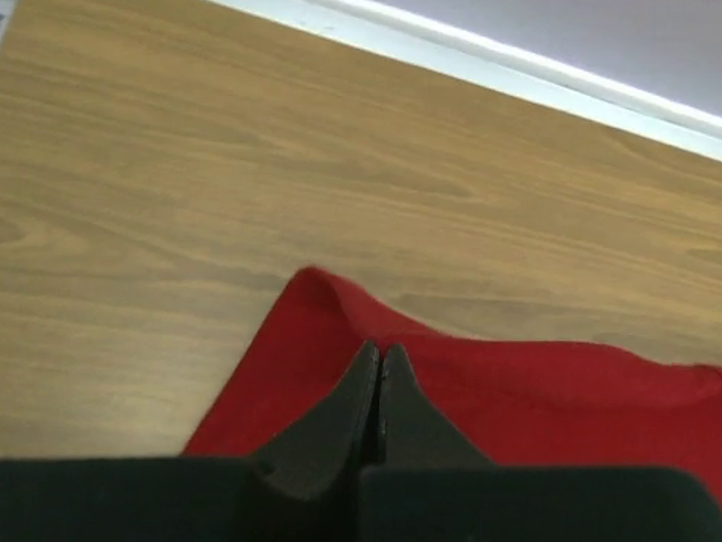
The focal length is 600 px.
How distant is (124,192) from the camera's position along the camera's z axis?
1.041 feet

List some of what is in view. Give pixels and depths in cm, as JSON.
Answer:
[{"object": "red cloth", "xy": [602, 396], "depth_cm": 32.6}]

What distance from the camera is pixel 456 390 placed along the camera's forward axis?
12.39 inches

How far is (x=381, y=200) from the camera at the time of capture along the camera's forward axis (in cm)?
33.9

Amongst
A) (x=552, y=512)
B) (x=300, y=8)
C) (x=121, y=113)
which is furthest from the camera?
(x=300, y=8)

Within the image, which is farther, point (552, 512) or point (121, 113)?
point (121, 113)

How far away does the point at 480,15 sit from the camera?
0.360 metres

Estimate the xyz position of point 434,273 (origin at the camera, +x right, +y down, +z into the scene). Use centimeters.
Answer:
(4.2, 0.1, 33.4)

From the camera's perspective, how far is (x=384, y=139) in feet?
1.141

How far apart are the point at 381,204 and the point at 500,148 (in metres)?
0.084

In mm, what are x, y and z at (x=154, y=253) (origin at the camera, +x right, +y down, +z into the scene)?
(-105, -9, 313)

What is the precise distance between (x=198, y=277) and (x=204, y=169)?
0.059 meters

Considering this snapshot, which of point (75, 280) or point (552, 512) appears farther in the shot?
point (75, 280)

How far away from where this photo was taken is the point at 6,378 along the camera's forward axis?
0.950 feet

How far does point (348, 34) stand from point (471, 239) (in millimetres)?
144

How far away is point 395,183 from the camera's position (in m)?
0.343

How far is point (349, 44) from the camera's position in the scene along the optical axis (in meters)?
0.358

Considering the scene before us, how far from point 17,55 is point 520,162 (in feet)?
0.924
